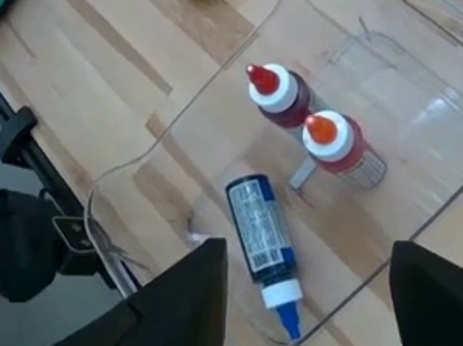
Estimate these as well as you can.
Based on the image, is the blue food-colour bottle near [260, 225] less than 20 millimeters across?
no
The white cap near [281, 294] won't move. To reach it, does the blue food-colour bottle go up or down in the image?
down
